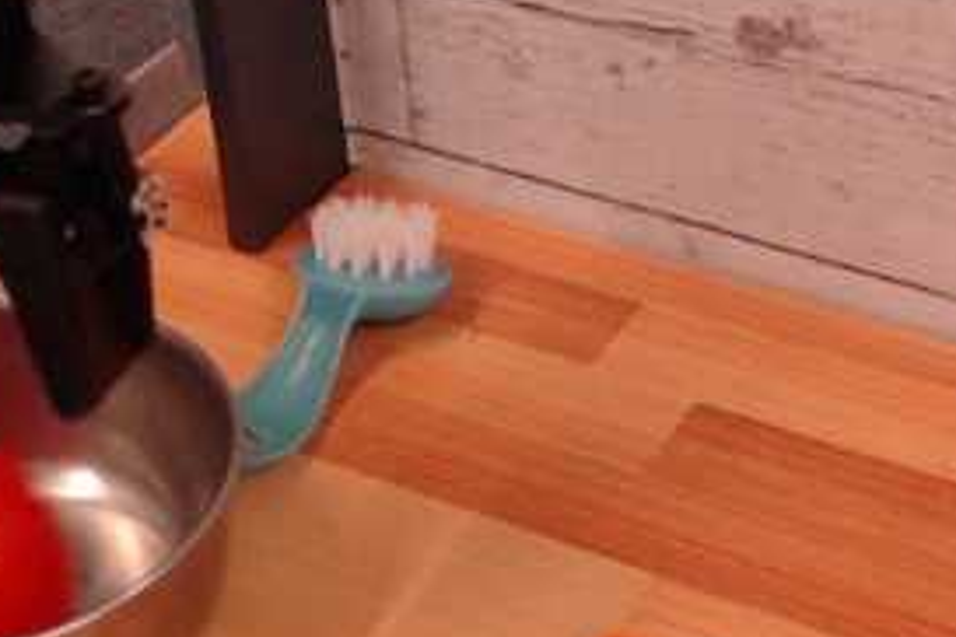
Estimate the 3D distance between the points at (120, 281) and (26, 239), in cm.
3.5
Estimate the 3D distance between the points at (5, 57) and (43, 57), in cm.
0.7
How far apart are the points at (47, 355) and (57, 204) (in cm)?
3.5
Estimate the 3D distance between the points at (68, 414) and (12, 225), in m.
0.045
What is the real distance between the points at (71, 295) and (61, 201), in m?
0.018
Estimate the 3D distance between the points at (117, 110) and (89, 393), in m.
0.060
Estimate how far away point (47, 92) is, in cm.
36.3
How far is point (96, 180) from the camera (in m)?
0.372
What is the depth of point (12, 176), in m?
0.379
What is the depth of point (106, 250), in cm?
38.4
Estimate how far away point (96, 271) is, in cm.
38.2
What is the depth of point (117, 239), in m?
0.377
